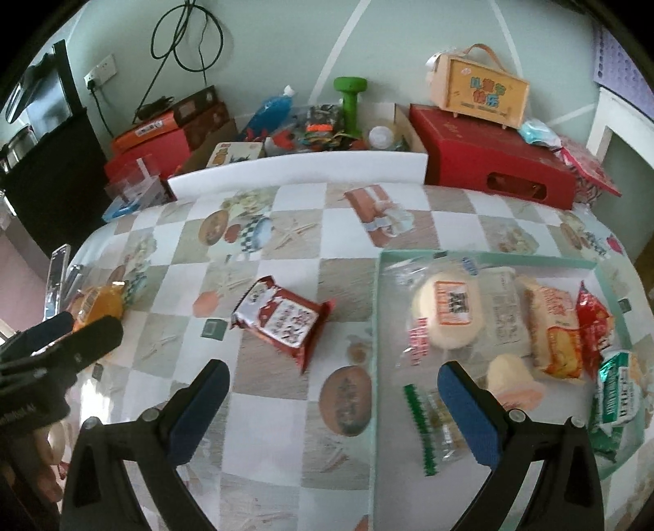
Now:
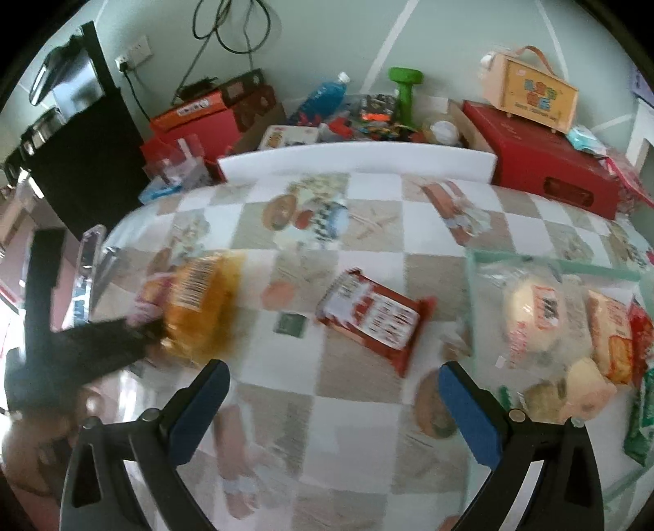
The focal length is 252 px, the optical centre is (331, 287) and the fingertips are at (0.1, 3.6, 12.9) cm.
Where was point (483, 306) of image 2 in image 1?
[388, 304]
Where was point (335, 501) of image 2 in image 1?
[253, 491]
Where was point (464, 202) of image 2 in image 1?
[388, 204]
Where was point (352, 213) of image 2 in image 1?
[275, 224]
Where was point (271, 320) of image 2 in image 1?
[199, 326]
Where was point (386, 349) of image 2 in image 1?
[289, 349]
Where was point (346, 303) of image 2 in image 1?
[254, 308]
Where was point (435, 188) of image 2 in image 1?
[359, 193]
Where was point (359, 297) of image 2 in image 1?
[266, 301]
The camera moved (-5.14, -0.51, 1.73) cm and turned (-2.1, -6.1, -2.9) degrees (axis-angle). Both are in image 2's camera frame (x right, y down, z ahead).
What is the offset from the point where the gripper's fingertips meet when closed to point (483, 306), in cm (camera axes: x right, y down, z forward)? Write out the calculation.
Match in image 1: (388, 304)
Lens distortion: too large to triangulate
Depth: about 15.8 cm
Right of the camera: about 11.0 cm
Down from the camera: about 1.3 cm
From the fingertips = (right, down, depth) - fingertips = (11.0, 1.3, 15.8) - (0.1, 3.6, 12.9) = (10.9, -2.3, 2.9) cm
Between the fingers? no
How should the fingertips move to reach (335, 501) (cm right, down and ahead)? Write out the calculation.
Match in image 1: (253, 491)
Lens distortion: too large to triangulate
Depth: about 12.4 cm
Right of the camera: about 0.3 cm
Down from the camera: about 14.4 cm
From the fingertips = (right, down, depth) - fingertips = (0.3, 14.4, 12.4) - (0.1, 3.6, 12.9) = (0.2, 10.8, -0.5) cm
Between the fingers? no
